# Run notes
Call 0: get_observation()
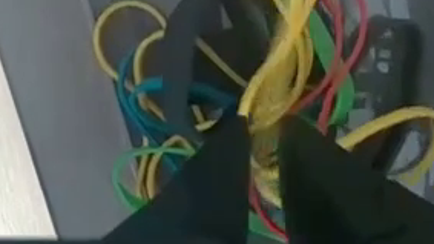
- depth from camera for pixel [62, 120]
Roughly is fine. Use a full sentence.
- The camera sees pixel [62, 120] at a depth of 19 cm.
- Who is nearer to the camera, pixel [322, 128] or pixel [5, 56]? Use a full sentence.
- Of pixel [322, 128] and pixel [5, 56], the one in front from the camera's view is pixel [322, 128].
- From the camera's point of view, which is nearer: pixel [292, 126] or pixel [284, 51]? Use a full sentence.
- Of pixel [292, 126] and pixel [284, 51], nearest the camera position is pixel [292, 126].
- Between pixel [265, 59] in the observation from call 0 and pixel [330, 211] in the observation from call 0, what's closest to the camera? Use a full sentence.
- Depth-wise, of pixel [265, 59] in the observation from call 0 and pixel [330, 211] in the observation from call 0, the nearer is pixel [330, 211] in the observation from call 0.
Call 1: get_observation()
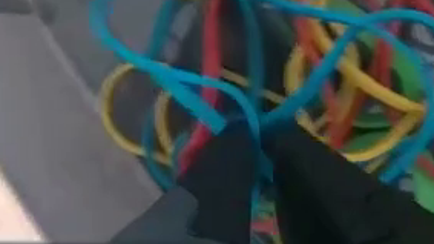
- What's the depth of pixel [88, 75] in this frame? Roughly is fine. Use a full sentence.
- The z-distance from the camera to pixel [88, 75] is 16 cm.
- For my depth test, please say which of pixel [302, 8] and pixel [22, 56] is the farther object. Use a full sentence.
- Of pixel [302, 8] and pixel [22, 56], the one sitting further away is pixel [22, 56].
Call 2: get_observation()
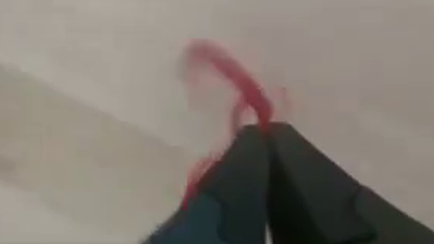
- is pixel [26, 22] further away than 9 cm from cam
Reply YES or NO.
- YES
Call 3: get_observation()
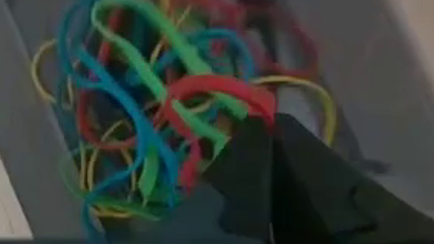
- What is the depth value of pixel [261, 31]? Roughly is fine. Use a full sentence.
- Pixel [261, 31] sits 23 cm from the camera.
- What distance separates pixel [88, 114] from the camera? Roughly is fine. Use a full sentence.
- The estimated depth of pixel [88, 114] from the camera is 21 cm.
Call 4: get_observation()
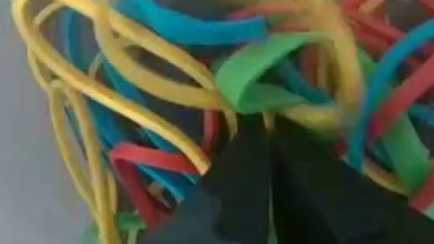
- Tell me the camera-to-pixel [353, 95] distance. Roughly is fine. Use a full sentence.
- The z-distance from the camera to pixel [353, 95] is 10 cm.
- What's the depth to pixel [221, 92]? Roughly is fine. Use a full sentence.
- Pixel [221, 92] lies at roughly 10 cm from the camera.
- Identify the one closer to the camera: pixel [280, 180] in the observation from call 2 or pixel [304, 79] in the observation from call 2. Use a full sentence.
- Of pixel [280, 180] in the observation from call 2 and pixel [304, 79] in the observation from call 2, the lower depth value goes to pixel [280, 180] in the observation from call 2.
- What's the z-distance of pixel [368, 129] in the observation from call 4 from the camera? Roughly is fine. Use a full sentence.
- The depth of pixel [368, 129] in the observation from call 4 is 10 cm.
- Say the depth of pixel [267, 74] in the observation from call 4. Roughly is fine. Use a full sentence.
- In camera coordinates, pixel [267, 74] in the observation from call 4 has a depth of 10 cm.
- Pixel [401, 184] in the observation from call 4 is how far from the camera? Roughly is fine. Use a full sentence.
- The depth of pixel [401, 184] in the observation from call 4 is 10 cm.
